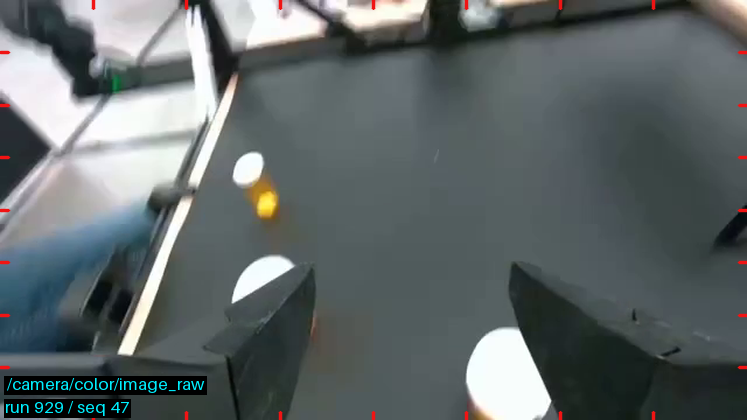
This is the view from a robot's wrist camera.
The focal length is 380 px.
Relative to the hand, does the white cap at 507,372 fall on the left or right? right
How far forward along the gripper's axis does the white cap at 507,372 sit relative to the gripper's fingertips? ~7.0cm
